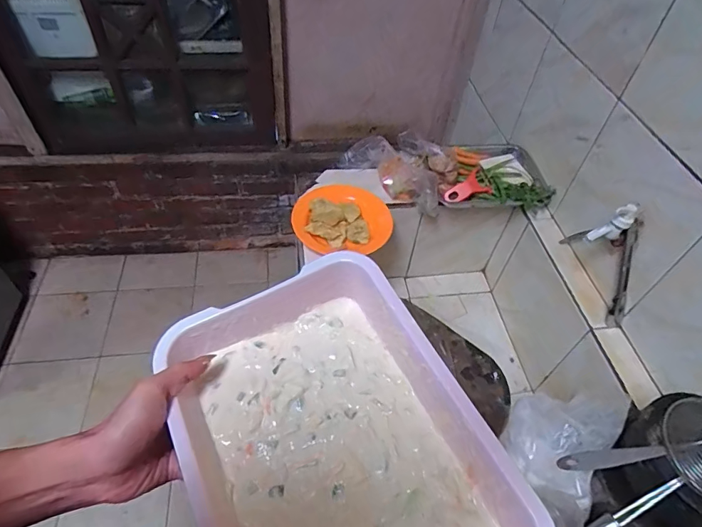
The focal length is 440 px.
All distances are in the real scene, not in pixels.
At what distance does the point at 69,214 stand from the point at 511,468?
5.730 ft

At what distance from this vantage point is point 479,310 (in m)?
1.175

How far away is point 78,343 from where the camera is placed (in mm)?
1579

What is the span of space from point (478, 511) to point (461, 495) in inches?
0.71

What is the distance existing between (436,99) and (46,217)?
148.2 cm

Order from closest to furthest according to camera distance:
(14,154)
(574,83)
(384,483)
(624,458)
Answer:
(384,483)
(624,458)
(574,83)
(14,154)

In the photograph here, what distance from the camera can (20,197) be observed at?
5.059 ft

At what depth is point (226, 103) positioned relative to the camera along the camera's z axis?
4.879 feet

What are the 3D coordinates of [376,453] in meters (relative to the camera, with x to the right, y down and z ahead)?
(0.024, 0.174, 0.403)

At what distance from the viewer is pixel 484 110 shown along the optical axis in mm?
1354

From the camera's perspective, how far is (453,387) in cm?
39.4

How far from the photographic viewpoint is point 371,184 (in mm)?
1000

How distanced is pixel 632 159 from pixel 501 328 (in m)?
0.533

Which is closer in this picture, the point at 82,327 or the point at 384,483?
the point at 384,483

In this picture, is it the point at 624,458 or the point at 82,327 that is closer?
the point at 624,458

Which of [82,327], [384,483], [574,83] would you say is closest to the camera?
[384,483]

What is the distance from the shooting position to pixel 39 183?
4.985ft

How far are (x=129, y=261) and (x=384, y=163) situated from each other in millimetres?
1242

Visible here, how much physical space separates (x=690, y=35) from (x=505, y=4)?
2.111 feet

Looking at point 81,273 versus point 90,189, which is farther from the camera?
point 81,273

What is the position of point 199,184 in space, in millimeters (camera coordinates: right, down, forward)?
(-555, -289, 1610)

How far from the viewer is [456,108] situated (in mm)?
1496

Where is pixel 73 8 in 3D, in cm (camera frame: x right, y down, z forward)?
(-76.8, -70.5, 121.4)
